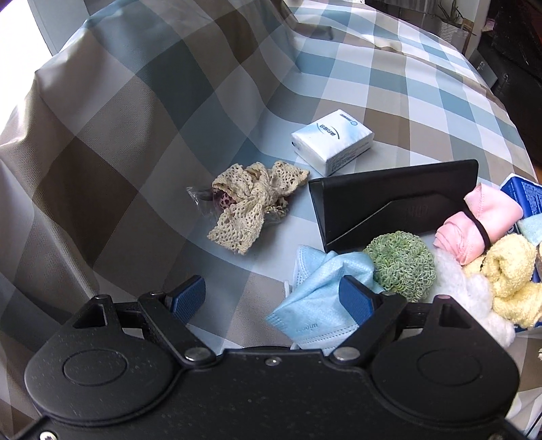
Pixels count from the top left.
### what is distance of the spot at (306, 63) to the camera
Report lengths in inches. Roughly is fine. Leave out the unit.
14

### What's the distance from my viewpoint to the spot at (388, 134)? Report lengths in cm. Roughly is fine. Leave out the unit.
27

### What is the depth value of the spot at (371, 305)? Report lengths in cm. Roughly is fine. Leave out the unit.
10

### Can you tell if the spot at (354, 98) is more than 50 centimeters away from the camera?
no

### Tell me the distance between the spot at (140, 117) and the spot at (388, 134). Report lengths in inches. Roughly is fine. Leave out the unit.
11

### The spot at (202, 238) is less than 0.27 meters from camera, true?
yes

